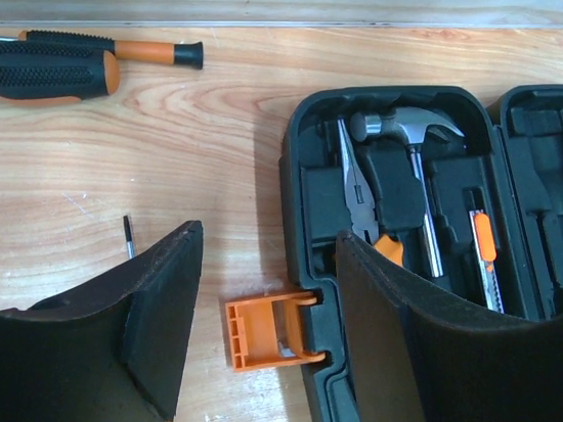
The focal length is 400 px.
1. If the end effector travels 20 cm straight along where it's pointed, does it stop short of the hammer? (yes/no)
no
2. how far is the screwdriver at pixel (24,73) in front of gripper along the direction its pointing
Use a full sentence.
The approach-axis offset between the TCP and the screwdriver at pixel (24,73) is 7.4 cm.
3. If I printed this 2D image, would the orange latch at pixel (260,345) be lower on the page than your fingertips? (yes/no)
Yes.
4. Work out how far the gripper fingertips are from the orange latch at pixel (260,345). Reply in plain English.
Distance from the fingertips to the orange latch at pixel (260,345): 9.5 cm.
